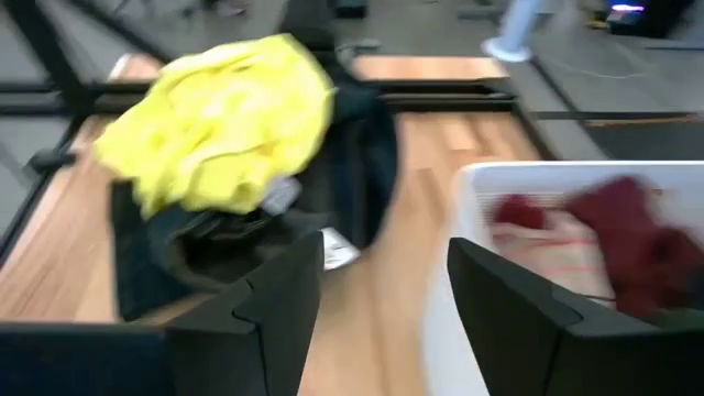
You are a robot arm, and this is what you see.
Question: Along the gripper's forward direction, how far do the fingertips have left to the white paper tag at (284, 186)? [inches]
Answer: Around 9.9in forward.

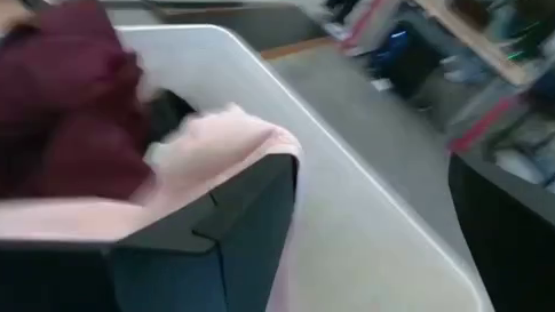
Question: Along the gripper's forward direction, how far do the fingertips have left to the maroon garment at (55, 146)? [inches]
Answer: Around 4.9in forward.

